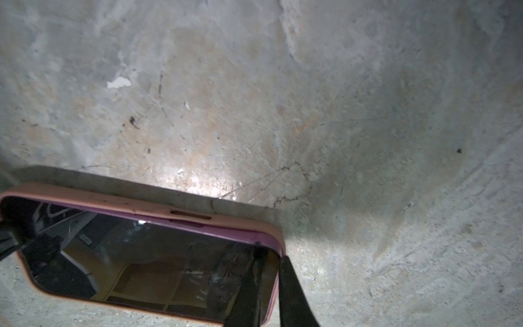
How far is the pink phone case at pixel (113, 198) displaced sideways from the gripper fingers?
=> 80 mm left
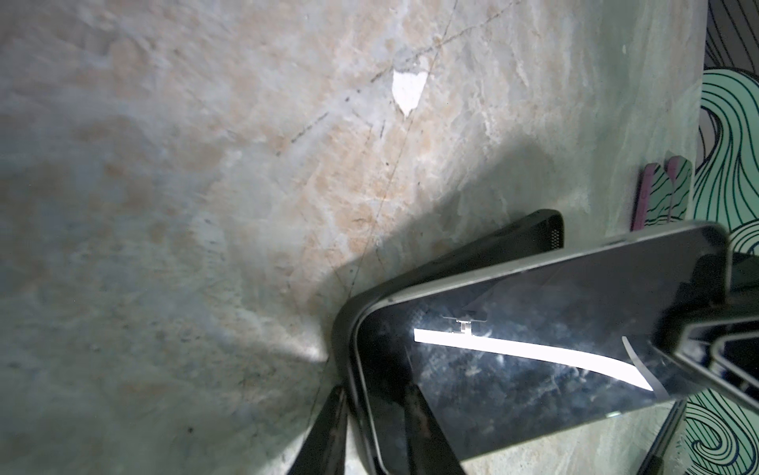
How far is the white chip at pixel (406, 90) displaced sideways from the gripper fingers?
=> 15 mm right
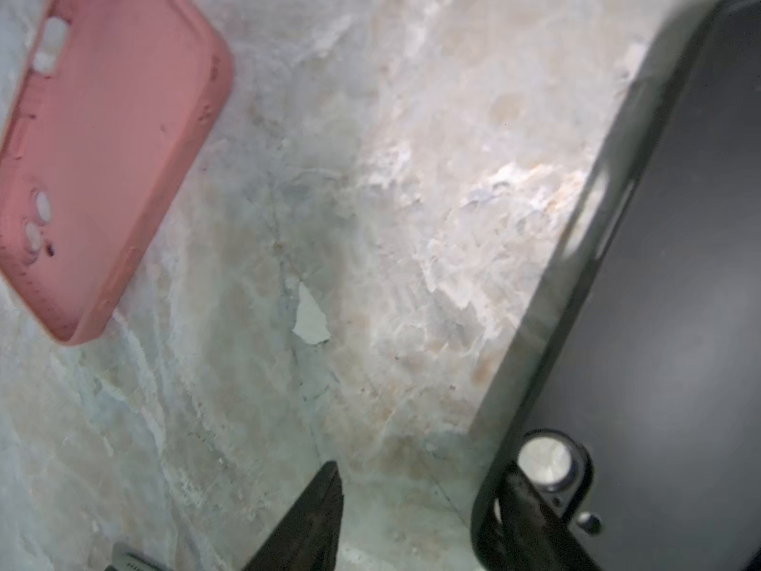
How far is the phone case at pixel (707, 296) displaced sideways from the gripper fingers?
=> 71 mm right
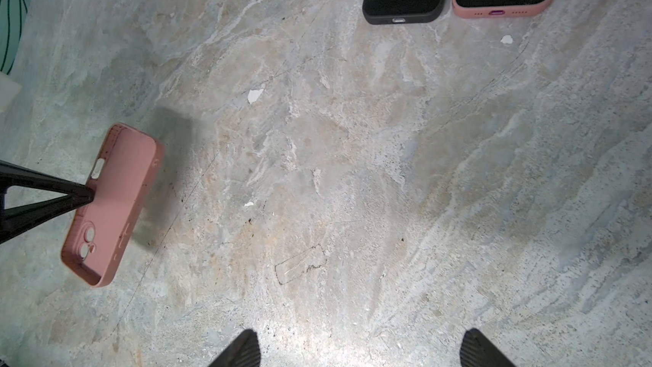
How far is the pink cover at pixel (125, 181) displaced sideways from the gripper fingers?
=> 238 mm left
